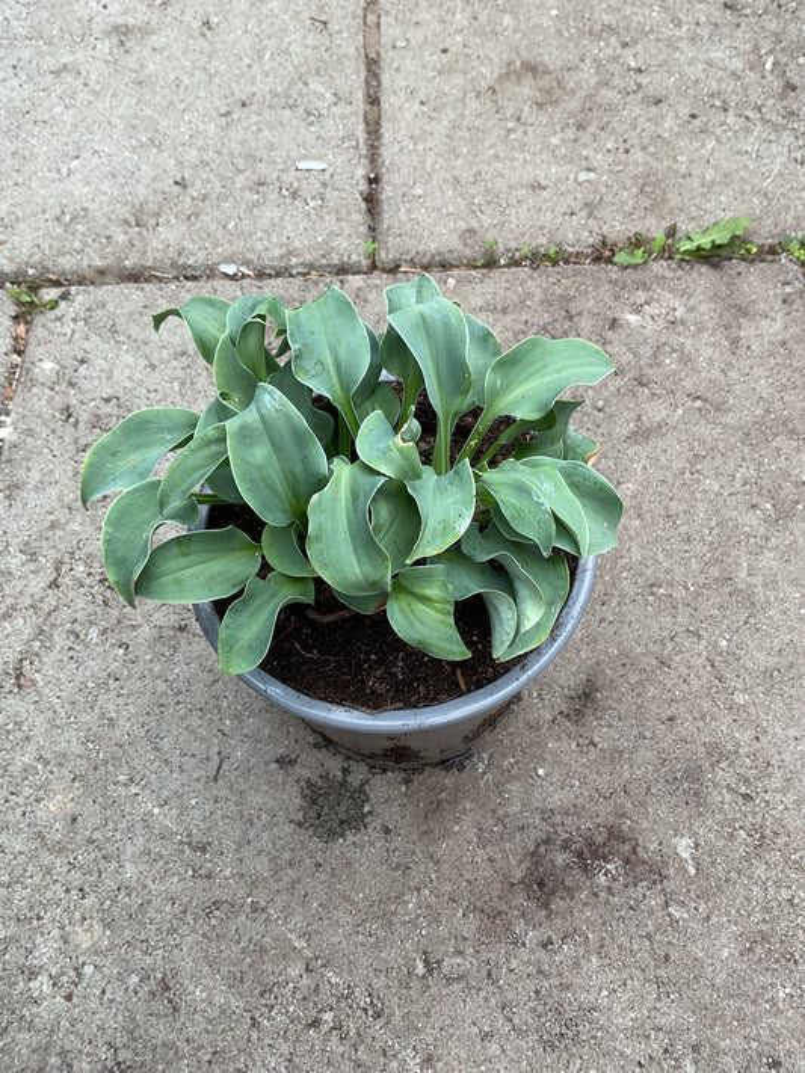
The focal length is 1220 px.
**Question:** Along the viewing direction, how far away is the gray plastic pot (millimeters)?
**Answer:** 690

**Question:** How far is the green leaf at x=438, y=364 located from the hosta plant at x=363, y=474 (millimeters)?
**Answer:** 82

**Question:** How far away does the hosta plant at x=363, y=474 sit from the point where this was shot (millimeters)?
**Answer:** 624

